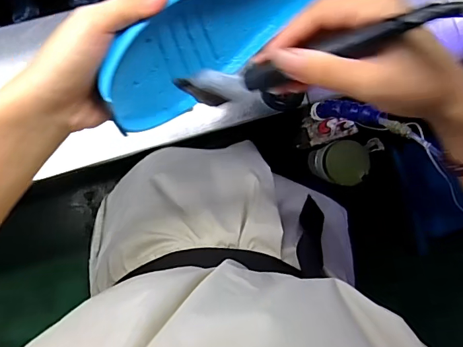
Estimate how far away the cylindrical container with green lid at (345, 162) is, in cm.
74.1
